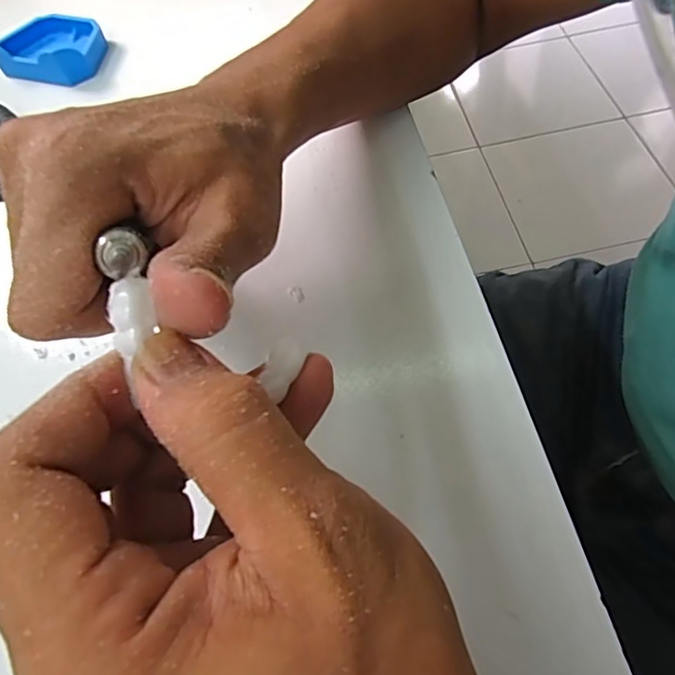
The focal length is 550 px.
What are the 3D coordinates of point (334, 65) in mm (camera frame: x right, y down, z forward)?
(-1, -128, 250)

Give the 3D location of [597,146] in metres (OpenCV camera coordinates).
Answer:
(0.724, -0.534, 1.459)

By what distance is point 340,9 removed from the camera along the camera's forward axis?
0.27 m

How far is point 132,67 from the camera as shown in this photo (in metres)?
0.42

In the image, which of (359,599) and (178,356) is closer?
(359,599)

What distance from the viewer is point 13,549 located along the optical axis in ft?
0.37

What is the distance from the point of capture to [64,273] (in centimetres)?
16.6

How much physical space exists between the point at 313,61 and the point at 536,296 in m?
0.35

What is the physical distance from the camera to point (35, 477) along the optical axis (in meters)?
0.12

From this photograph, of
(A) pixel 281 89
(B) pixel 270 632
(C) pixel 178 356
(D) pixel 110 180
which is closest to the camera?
(B) pixel 270 632

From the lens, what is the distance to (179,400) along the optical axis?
129 mm

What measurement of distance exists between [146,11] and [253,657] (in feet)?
1.76

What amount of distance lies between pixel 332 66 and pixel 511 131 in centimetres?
133.3

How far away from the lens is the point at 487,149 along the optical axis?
1420 millimetres

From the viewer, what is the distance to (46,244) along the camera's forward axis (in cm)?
16.4

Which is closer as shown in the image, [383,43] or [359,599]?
[359,599]

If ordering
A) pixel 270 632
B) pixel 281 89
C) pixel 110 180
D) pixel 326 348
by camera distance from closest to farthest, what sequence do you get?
pixel 270 632, pixel 110 180, pixel 281 89, pixel 326 348

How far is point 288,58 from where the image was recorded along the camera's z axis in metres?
0.24

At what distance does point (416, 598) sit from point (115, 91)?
1.366 feet

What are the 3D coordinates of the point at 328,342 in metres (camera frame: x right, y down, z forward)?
(-0.003, 0.001, 0.261)

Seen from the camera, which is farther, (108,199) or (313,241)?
(313,241)

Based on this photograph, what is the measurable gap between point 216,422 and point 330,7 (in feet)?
0.79
